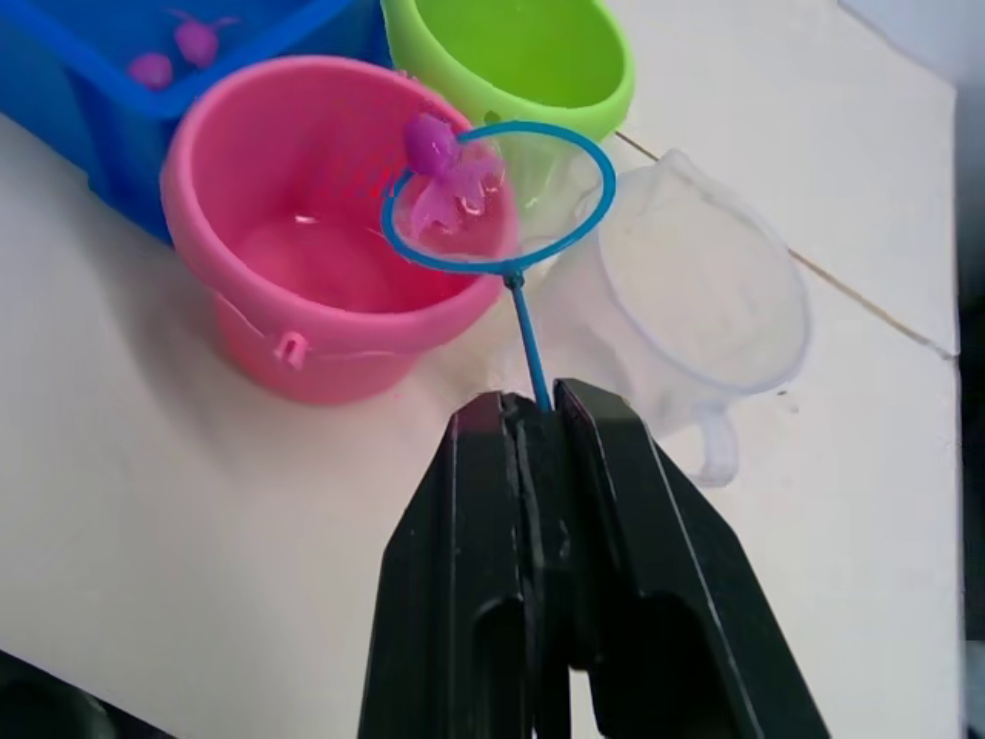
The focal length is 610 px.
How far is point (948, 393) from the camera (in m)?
0.389
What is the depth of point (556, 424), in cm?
8.0
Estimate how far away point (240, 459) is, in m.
0.220
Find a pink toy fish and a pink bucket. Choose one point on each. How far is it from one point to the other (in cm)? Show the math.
Pink toy fish: pixel (433, 147), depth ~ 18.0 cm
Pink bucket: pixel (323, 139), depth ~ 22.4 cm
Gap in the image plane ~ 4.9 cm
Depth gap = 22.4 - 18.0 = 4.4 cm
Total distance = sqrt(gap in the image plane**2 + depth gap**2) = sqrt(4.9**2 + 4.4**2) = 6.6 cm
